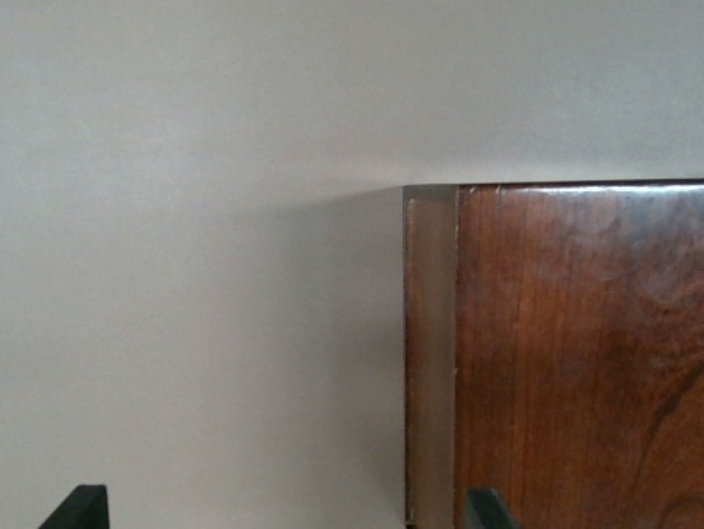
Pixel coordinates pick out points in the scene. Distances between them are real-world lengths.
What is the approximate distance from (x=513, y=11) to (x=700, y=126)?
0.683 feet

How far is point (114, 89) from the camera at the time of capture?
21.49 inches

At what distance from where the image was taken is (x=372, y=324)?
1.925 feet

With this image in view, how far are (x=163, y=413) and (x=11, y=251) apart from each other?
21.2 centimetres

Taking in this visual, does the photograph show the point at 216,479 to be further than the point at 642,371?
Yes

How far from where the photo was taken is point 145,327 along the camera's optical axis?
1.879ft

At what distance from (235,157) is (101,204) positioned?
5.25 inches

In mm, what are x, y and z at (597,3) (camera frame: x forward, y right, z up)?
(566, 222, 236)

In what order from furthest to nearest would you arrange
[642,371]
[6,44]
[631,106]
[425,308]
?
1. [631,106]
2. [6,44]
3. [425,308]
4. [642,371]

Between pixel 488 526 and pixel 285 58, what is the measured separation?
1.635 feet

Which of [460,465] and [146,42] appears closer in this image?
[460,465]

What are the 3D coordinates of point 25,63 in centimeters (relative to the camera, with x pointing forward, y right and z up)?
(53.8, -29.7, 18.3)

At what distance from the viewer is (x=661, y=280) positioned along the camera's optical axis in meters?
0.38

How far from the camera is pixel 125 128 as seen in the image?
551 millimetres

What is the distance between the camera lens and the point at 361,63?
0.56 m

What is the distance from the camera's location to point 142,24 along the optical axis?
0.54m

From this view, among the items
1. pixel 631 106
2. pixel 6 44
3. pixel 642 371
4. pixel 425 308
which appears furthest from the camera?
pixel 631 106

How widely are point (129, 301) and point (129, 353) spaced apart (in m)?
0.05

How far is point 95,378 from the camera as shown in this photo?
1.888 feet

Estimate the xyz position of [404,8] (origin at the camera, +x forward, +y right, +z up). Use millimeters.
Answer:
(555, 47, 230)

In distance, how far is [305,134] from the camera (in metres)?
0.56

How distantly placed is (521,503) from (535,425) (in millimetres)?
54
